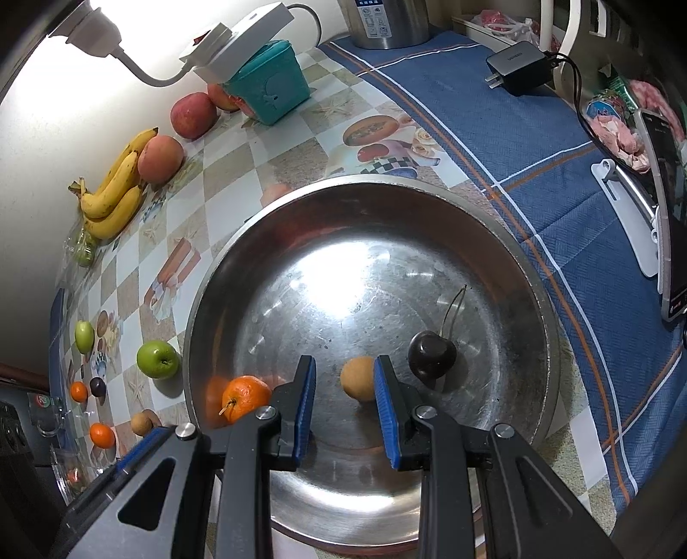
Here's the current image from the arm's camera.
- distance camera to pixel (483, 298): 14 cm
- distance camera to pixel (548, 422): 9 cm
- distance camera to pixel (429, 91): 20 cm
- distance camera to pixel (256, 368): 18 cm
